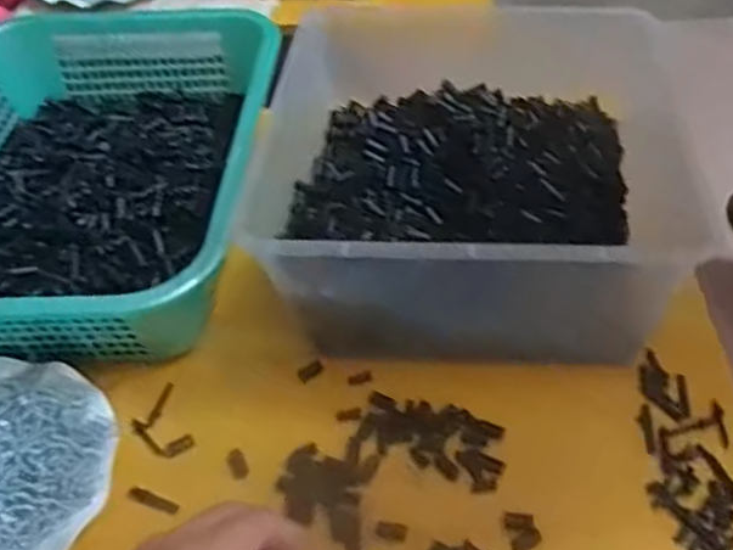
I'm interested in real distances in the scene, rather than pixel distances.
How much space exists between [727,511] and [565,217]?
0.824 feet

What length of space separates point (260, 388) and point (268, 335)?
4.3 centimetres

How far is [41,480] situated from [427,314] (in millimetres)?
276

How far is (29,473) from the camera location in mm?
510

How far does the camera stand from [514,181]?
635mm

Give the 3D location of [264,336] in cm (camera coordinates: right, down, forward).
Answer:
(-7.6, 4.6, 59.1)

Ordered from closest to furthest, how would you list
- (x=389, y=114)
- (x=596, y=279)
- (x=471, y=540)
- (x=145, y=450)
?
(x=471, y=540)
(x=145, y=450)
(x=596, y=279)
(x=389, y=114)

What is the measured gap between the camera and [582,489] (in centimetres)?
48.9

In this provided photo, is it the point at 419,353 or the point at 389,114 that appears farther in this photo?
the point at 389,114

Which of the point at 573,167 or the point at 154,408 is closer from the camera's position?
the point at 154,408

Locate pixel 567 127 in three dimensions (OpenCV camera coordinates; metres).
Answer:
(0.176, -0.129, 0.655)

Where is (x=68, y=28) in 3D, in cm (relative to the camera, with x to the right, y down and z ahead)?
(-29.6, -24.6, 78.4)

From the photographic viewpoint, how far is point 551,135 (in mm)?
650

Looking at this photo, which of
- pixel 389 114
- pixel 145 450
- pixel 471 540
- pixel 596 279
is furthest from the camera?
pixel 389 114

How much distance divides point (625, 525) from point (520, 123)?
1.122 ft

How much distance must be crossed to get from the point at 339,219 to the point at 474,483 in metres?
0.215

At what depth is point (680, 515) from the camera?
1.551 ft

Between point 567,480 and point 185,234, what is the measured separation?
1.086 feet

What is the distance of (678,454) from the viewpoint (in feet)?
1.632

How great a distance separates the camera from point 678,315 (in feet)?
1.892

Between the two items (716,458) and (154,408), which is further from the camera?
(154,408)

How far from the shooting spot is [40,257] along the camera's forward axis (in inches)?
23.78

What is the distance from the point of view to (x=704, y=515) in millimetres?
470
